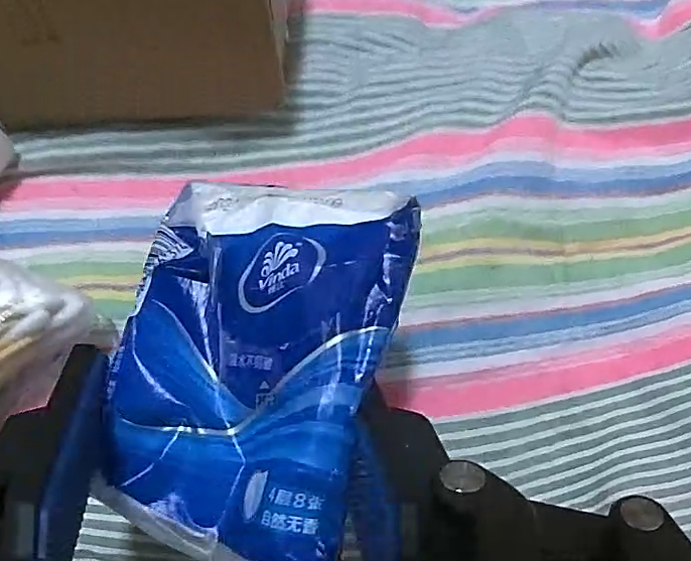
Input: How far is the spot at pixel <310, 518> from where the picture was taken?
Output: 10 centimetres
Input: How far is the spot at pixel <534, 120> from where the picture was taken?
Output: 20 centimetres
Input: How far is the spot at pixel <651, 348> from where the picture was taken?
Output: 19 centimetres
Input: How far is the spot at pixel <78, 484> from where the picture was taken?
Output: 9 centimetres
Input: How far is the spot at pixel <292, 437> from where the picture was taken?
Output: 10 centimetres
